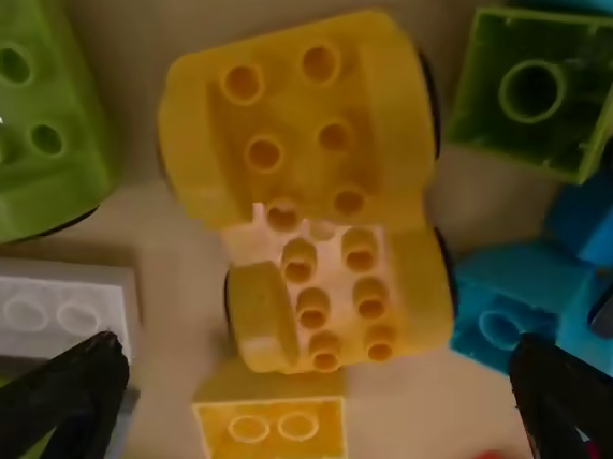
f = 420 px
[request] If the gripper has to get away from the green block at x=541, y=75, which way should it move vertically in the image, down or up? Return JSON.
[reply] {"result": "down"}
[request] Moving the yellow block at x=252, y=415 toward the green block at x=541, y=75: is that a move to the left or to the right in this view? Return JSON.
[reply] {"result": "right"}
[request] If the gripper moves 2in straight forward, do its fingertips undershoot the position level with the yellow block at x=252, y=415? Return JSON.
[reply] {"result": false}
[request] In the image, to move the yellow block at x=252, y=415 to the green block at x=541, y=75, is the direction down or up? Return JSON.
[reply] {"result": "up"}
